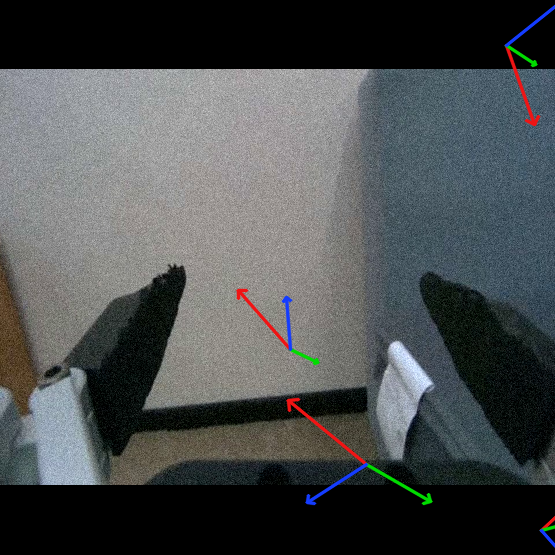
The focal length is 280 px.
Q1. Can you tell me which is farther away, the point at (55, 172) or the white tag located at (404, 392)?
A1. the point at (55, 172)

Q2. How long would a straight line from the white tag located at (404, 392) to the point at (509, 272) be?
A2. about 28.8 cm

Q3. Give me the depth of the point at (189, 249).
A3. about 65.1 cm

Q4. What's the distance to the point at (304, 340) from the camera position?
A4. about 68.5 cm

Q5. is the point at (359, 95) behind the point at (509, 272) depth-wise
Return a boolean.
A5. true

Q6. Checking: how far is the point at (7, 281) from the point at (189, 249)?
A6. about 44.4 cm

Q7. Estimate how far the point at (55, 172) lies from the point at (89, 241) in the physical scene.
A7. about 13.2 cm

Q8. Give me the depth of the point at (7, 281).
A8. about 66.7 cm

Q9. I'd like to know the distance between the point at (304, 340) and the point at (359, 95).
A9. about 41.5 cm

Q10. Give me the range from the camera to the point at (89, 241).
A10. about 65.6 cm

